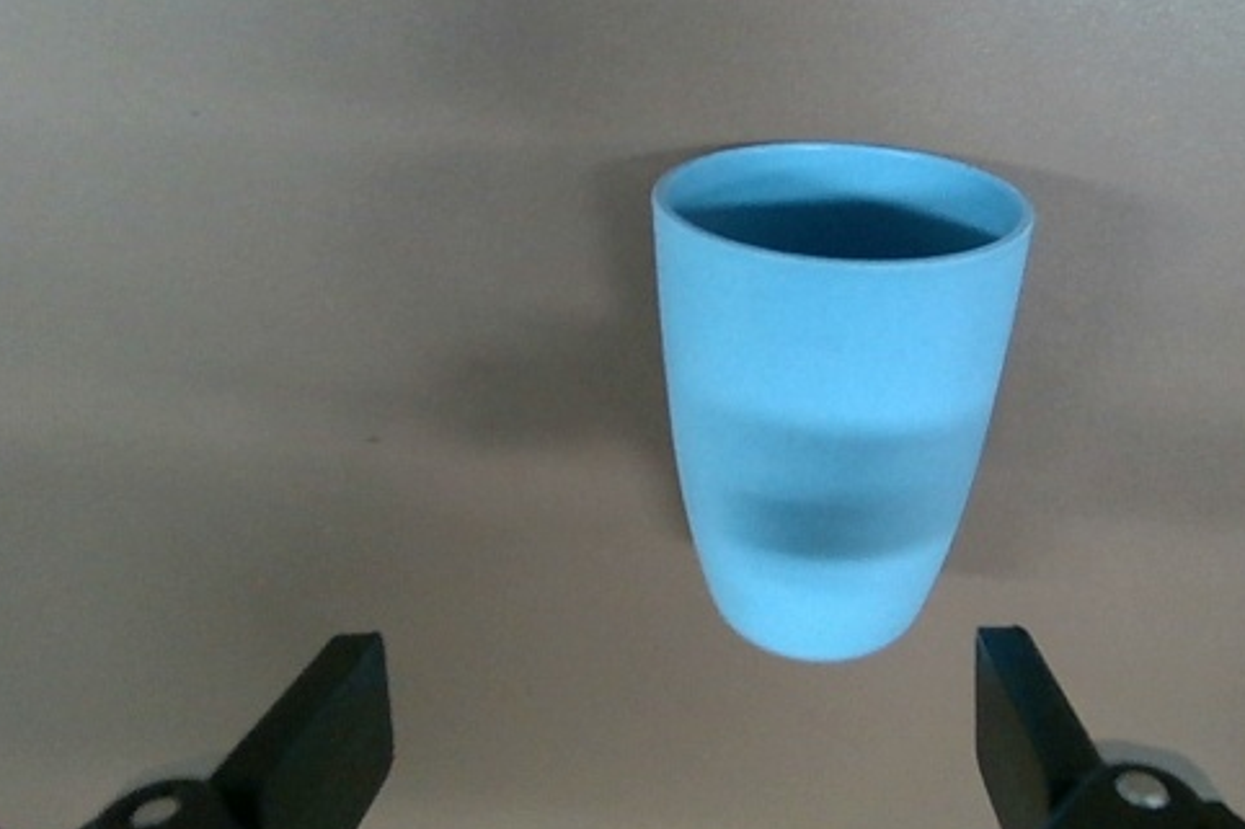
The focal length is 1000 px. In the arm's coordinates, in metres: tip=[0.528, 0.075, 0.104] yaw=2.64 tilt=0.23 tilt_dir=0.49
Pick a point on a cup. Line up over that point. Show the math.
Cup: pixel (838, 417)
Where the gripper would land: (733, 475)
Error right in the image ≈ 0.023 m
Error up in the image ≈ 0.018 m
Image right, in the arm's axes = (cos(yaw), sin(yaw)) = (cos(2.64), sin(2.64)) = (-0.877, 0.481)
Image up, in the arm's axes = (-sin(yaw), cos(yaw)) = (-0.481, -0.877)
Move = error right × image right + error up × image up = 0.023 × (-0.877, 0.481) + 0.018 × (-0.481, -0.877) = (-0.029, -0.005) m
Goal = tip + move = (0.528, 0.075) + (-0.029, -0.005) = (0.499, 0.070) m
Distance to move = √((-0.029)² + (-0.005)²) = 0.029 m
Lined up already (within 0.02 m)? 0.029 ≥ 0.02, so no
